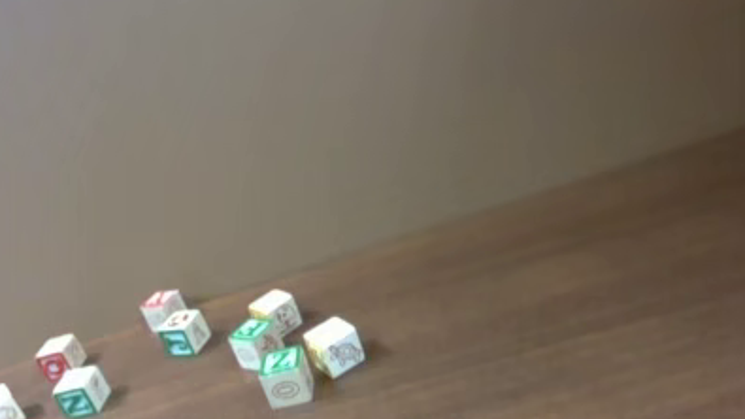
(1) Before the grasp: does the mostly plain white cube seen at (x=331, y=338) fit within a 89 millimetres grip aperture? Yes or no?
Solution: yes
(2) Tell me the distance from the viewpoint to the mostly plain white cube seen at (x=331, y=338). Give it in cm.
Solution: 44.3
